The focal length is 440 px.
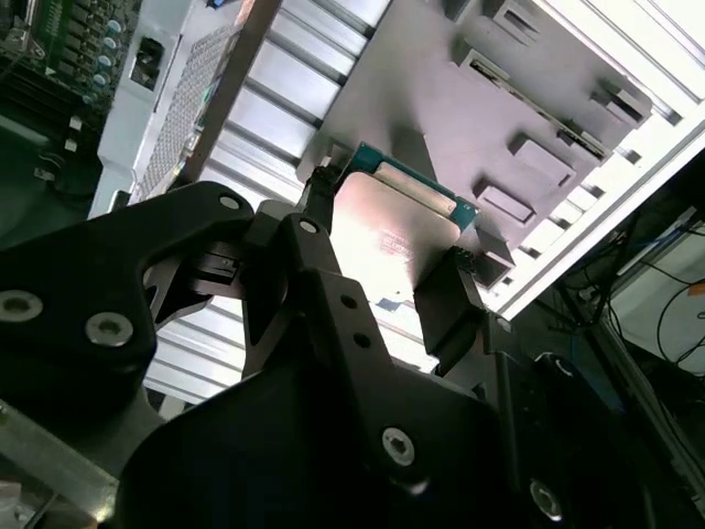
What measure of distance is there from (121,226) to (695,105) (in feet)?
1.427

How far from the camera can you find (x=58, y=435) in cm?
5.6

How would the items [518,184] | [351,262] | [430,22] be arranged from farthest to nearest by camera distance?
[518,184] → [430,22] → [351,262]

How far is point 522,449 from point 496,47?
0.320m

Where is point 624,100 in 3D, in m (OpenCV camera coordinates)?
(0.201, -0.119, 0.318)

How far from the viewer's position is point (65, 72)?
31.6 centimetres

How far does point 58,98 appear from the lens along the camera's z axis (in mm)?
328

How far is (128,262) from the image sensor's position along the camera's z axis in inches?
2.99

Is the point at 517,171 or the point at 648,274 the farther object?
the point at 648,274

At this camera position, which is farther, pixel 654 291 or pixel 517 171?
pixel 654 291

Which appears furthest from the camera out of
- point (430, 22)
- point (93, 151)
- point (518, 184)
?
point (518, 184)

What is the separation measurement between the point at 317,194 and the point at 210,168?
0.286 meters

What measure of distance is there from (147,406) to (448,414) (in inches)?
2.04

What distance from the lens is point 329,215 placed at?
0.404 ft

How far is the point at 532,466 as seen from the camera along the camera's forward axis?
71mm

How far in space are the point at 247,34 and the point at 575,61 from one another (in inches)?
9.55

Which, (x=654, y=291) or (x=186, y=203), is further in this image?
(x=654, y=291)

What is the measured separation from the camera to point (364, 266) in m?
0.149

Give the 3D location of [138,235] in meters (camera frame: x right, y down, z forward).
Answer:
(-0.040, -0.005, 0.083)

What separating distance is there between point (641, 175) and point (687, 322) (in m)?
1.392

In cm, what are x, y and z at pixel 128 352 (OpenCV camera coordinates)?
(-3.2, 1.3, 6.2)

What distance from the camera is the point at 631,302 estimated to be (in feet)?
4.563

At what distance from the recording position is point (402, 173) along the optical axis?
5.29 inches
